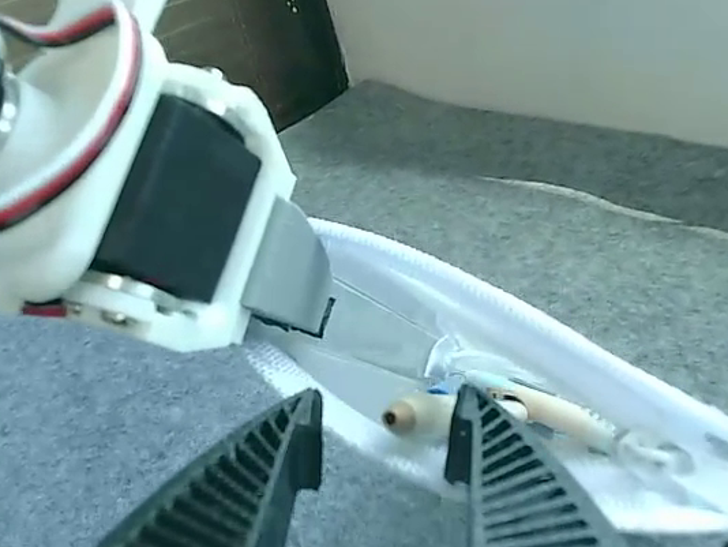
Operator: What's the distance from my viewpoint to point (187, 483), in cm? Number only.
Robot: 9.7
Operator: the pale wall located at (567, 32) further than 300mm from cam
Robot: Yes.
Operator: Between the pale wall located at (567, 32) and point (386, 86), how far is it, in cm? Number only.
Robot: 21.3
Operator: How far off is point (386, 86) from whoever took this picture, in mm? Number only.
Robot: 652
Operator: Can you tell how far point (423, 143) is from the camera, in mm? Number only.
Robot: 536
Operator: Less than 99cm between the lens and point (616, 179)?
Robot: Yes.
